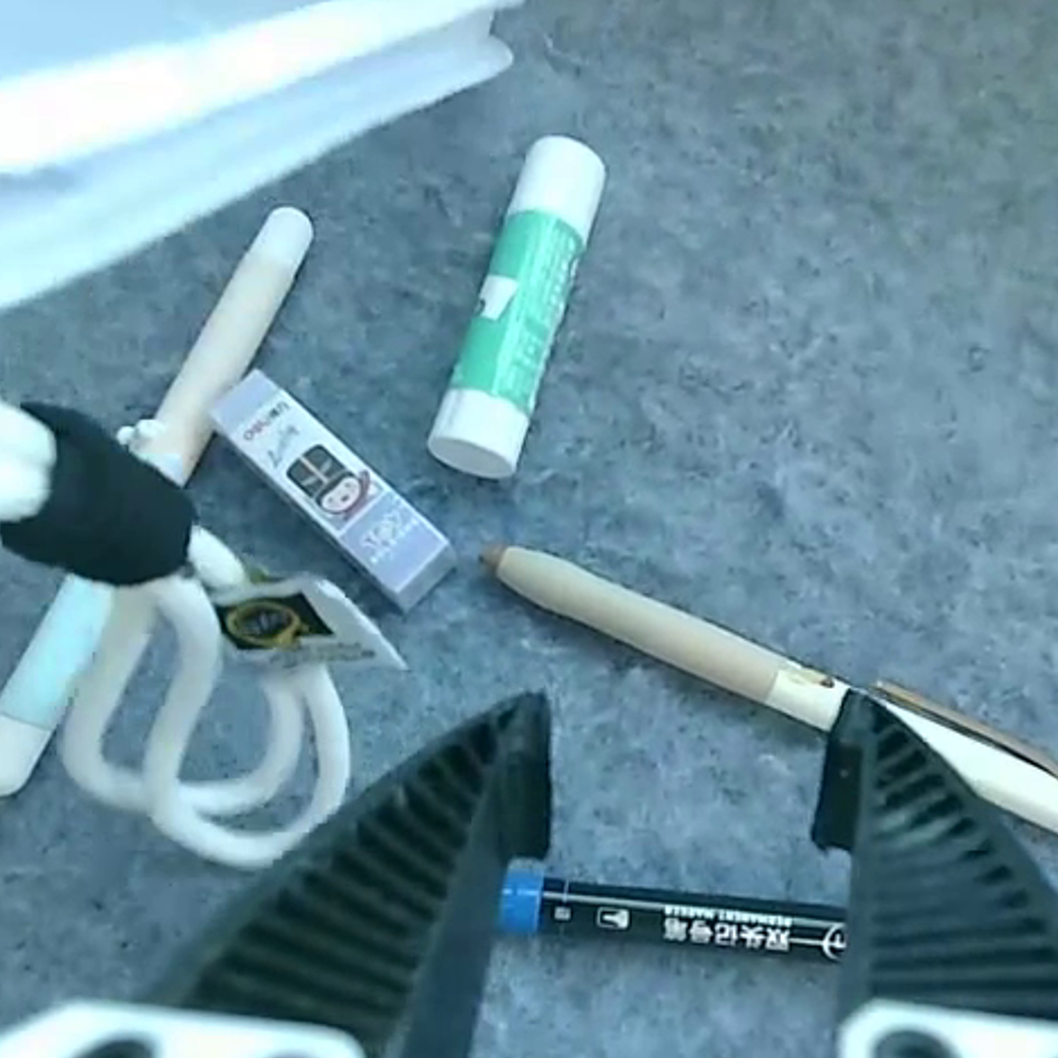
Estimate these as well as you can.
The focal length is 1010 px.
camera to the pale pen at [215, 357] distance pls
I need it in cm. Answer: 22.9 centimetres.
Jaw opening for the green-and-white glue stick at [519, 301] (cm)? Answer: 2.0 centimetres.
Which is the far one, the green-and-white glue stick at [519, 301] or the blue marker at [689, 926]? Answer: The green-and-white glue stick.
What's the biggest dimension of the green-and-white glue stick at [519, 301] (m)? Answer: 0.085 metres.
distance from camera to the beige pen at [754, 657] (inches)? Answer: 8.3 inches.
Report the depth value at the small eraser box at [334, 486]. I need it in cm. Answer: 21.5 centimetres.
